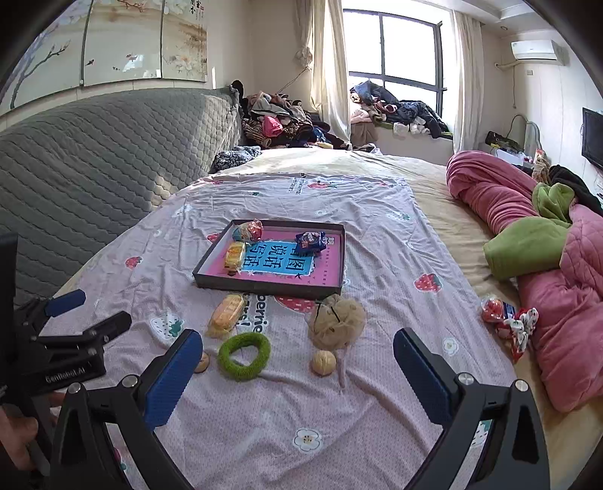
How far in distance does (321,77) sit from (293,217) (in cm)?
234.2

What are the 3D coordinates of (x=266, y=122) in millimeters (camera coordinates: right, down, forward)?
(-274, -1171, 1657)

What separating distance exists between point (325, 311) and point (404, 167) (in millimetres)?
1258

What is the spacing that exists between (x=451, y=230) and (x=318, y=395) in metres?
0.633

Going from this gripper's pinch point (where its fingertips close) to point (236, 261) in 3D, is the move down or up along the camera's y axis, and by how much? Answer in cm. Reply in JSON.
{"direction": "up", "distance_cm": 4.2}

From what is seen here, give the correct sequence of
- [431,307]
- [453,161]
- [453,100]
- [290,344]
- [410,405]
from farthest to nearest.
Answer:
1. [453,100]
2. [453,161]
3. [431,307]
4. [290,344]
5. [410,405]

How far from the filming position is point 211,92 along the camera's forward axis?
4.327 feet

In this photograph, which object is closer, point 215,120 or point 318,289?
point 318,289

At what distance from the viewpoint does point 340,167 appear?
1.165 m

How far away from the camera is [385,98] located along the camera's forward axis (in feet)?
7.527

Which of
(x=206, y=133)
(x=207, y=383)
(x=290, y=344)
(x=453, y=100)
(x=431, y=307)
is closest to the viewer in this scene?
(x=207, y=383)

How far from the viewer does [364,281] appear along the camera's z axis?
451mm

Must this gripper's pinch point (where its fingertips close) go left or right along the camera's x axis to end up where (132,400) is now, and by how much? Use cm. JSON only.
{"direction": "left", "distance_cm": 5.8}

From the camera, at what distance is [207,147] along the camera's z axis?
3.982ft

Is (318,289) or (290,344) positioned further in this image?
(318,289)

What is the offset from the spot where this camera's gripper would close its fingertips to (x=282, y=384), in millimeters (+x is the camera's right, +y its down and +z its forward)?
(-23, 125, 150)

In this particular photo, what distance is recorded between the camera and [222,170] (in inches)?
50.40

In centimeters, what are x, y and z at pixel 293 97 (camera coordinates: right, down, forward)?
(-7.0, -190.3, 215.7)

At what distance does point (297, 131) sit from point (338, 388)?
6.532 ft

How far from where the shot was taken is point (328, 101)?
2.077m

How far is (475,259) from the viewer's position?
1.625ft

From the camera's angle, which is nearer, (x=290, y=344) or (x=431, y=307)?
(x=290, y=344)

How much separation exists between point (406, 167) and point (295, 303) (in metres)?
1.251

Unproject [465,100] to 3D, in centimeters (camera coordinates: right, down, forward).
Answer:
(195.8, -192.8, 166.4)

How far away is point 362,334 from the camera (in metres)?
0.344

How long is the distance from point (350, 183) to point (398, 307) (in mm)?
666

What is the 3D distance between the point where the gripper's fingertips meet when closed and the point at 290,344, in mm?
221
